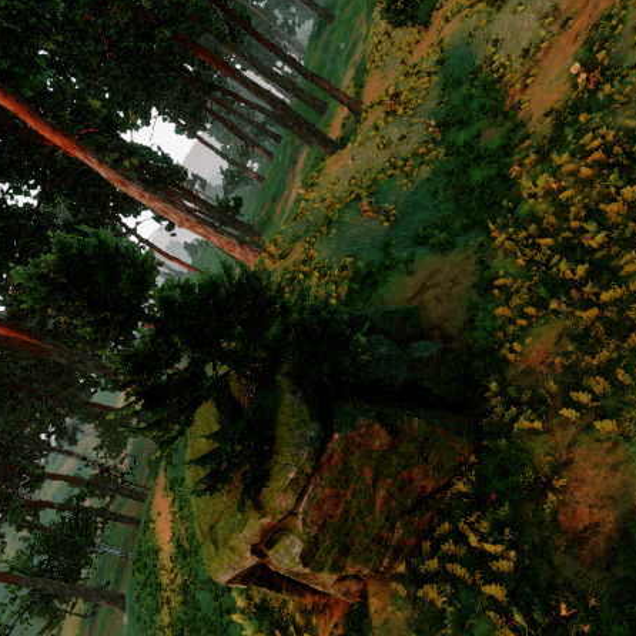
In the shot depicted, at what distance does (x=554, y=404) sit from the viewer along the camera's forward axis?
21.7ft

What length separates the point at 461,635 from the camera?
5647 millimetres

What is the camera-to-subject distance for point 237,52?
42765mm

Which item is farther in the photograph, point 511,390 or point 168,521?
point 168,521

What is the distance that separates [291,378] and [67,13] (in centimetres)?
2790

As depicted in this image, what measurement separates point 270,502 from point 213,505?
5.85 feet

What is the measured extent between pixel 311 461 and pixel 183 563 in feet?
89.5

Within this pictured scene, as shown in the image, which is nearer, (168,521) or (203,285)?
(203,285)

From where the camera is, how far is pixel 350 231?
1518cm

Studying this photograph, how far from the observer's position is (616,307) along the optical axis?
6.38m

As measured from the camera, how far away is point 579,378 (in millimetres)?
6490

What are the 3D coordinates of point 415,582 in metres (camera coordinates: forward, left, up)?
(6.47, -1.35, -3.51)

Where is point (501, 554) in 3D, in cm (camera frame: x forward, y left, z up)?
(597, -234, -295)

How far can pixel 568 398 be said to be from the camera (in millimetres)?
6444

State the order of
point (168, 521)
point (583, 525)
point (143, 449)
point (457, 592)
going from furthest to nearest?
point (143, 449) > point (168, 521) > point (457, 592) > point (583, 525)

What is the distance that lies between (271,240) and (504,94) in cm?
1049

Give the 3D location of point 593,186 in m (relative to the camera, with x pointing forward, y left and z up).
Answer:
(7.66, -4.97, 2.38)

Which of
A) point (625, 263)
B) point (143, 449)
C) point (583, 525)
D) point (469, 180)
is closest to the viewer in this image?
point (583, 525)

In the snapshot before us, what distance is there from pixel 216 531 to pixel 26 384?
67.9 m

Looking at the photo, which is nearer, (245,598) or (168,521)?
(245,598)

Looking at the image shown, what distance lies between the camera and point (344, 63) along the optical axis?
42.7m

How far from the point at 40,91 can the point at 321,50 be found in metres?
29.0

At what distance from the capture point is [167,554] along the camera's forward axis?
3070 centimetres
